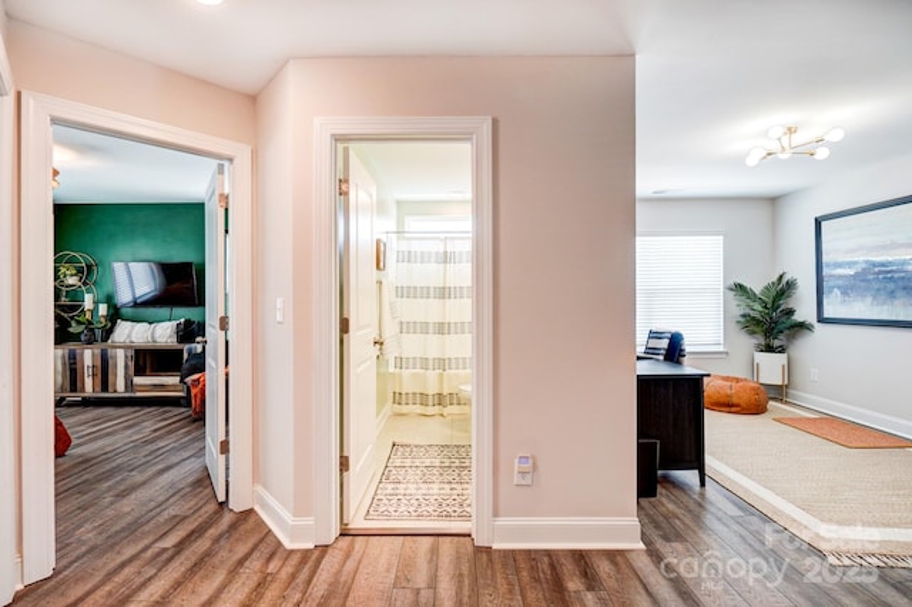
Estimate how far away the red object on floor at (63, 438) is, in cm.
340.4
